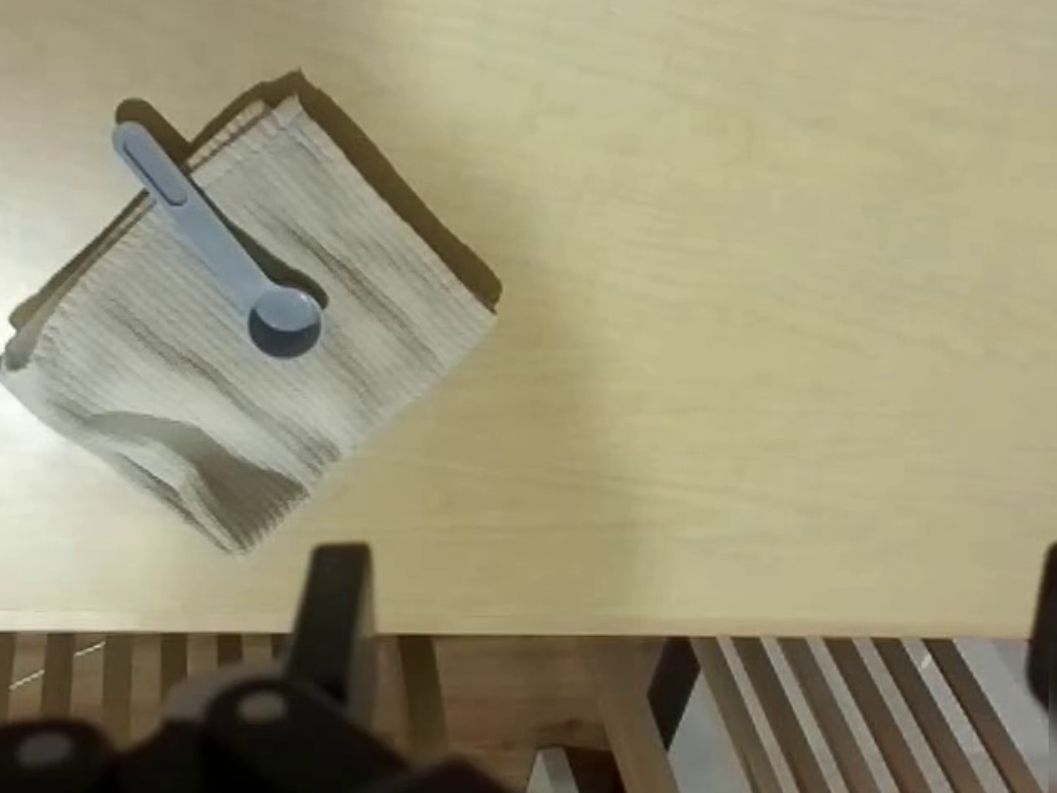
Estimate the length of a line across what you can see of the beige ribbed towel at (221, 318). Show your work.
True size ≈ 18.5 cm
Edges: (124, 212), (346, 456)
Apparent size = √((346 − 124)² + (456 − 212)²) = 330 px
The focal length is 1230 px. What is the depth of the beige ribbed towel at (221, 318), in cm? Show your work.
Distance = focal length × true size / apparent size = 1230 × 18.5 / 330 = 69.0 cm
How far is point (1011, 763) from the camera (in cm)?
100.0
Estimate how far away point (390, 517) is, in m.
0.78
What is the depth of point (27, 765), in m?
0.10
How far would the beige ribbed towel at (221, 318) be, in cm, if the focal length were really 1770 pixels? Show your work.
Distance = focal length × true size / apparent size = 1770 × 18.5 / 330 = 99.2 cm
